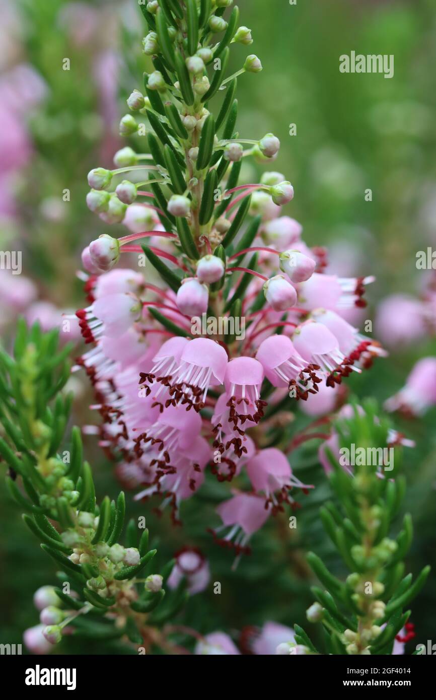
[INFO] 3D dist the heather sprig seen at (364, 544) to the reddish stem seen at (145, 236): 0.030 m
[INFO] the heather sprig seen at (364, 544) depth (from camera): 0.083 m
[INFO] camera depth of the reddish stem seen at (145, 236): 0.088 m
